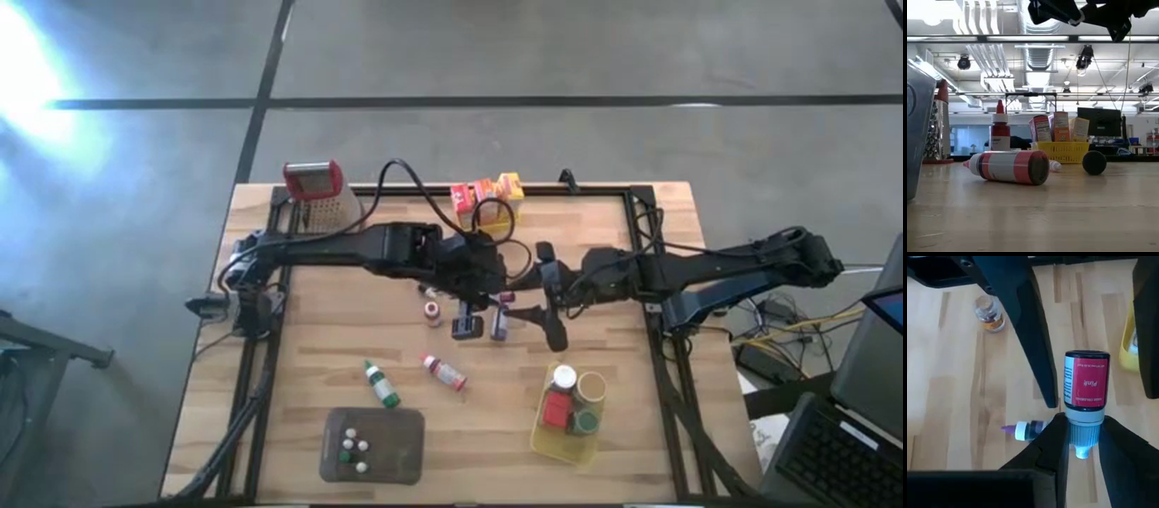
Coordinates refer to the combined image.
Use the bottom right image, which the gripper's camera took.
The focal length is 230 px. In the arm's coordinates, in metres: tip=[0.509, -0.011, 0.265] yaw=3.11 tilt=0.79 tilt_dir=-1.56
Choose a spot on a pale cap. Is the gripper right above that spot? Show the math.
Pale cap: at (1083, 432)
Going straight down, the gripper lands at: (1083, 423)
Gap right in the image ≈ -0.001 m
Gap up in the image ≈ -0.008 m
Image right, in the arm's axes = (cos(yaw), sin(yaw)) = (cos(3.11), sin(3.11)) = (-1.000, 0.032)
Image up, in the arm's axes = (-sin(yaw), cos(yaw)) = (-0.032, -1.000)
Move = gap right · image right + gap up · image up = -0.001 · (-1.000, 0.032) + (-0.008) · (-0.032, -1.000) = (0.001, 0.008) m
Goal = tip + move = (0.509, -0.011) + (0.001, 0.008) = (0.510, -0.003) m
Length of the move = √(0.001² + 0.008²) = 0.008 m
Lined up (within 0.02 m)? 0.008 < 0.02, so yes
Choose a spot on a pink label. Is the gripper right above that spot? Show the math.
Pink label: at (1086, 382)
Going straight down, the gripper lands at: (1083, 423)
Gap right in the image ≈ 0.001 m
Gap up in the image ≈ 0.009 m
Image right, in the arm's axes = (cos(yaw), sin(yaw)) = (cos(3.11), sin(3.11)) = (-1.000, 0.032)
Image up, in the arm's axes = (-sin(yaw), cos(yaw)) = (-0.032, -1.000)
Move = gap right · image right + gap up · image up = 0.001 · (-1.000, 0.032) + 0.009 · (-0.032, -1.000) = (-0.001, -0.009) m
Goal = tip + move = (0.509, -0.011) + (-0.001, -0.009) = (0.508, -0.020) m
Length of the move = √((-0.001)² + (-0.009)²) = 0.009 m
Lined up (within 0.02 m)? 0.009 < 0.02, so yes
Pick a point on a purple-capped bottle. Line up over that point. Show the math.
Purple-capped bottle: at (1022, 428)
Going straight down, the gripper lands at: (1083, 423)
Gap right in the image ≈ -0.078 m
Gap up in the image ≈ 0.051 m (measured parallel to the ground, though from here the point appears below the landing spot)
Image right, in the arm's axes = (cos(yaw), sin(yaw)) = (cos(3.11), sin(3.11)) = (-1.000, 0.032)
Image up, in the arm's axes = (-sin(yaw), cos(yaw)) = (-0.032, -1.000)
Move = gap right · image right + gap up · image up = -0.078 · (-1.000, 0.032) + 0.051 · (-0.032, -1.000) = (0.076, -0.053) m
Goal = tip + move = (0.509, -0.011) + (0.076, -0.053) = (0.585, -0.064) m
Length of the move = √(0.076² + (-0.053)²) = 0.093 m
Already lined up (within 0.02 m)? 0.093 ≥ 0.02, so no
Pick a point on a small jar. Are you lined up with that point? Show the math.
Small jar: at (987, 312)
Going straight down, the gripper lands at: (1083, 423)
Gap right in the image ≈ -0.141 m
Gap up in the image ≈ 0.235 m
Image right, in the arm's axes = (cos(yaw), sin(yaw)) = (cos(3.11), sin(3.11)) = (-1.000, 0.032)
Image up, in the arm's axes = (-sin(yaw), cos(yaw)) = (-0.032, -1.000)
Move = gap right · image right + gap up · image up = -0.141 · (-1.000, 0.032) + 0.235 · (-0.032, -1.000) = (0.133, -0.240) m
Goal = tip + move = (0.509, -0.011) + (0.133, -0.240) = (0.642, -0.251) m
Length of the move = √(0.133² + (-0.240)²) = 0.274 m
Lined up (within 0.02 m)? 0.274 ≥ 0.02, so no
